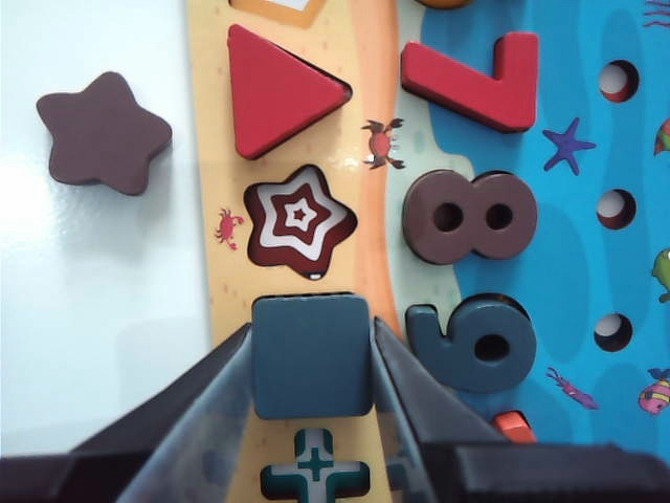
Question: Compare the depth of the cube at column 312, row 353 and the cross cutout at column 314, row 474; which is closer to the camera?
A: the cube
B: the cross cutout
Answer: A: the cube

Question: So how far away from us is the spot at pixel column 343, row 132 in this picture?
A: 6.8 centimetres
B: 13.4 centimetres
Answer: B: 13.4 centimetres

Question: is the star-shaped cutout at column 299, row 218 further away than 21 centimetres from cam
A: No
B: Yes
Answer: A: No

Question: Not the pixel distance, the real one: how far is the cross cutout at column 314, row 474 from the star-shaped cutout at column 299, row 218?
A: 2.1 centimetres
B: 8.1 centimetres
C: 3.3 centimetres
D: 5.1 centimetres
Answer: B: 8.1 centimetres

